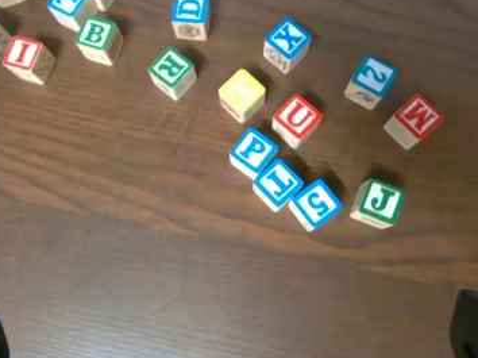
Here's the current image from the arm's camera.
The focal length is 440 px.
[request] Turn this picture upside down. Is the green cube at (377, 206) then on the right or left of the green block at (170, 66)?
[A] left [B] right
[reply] A
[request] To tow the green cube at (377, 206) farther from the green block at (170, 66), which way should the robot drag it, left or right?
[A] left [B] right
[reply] B
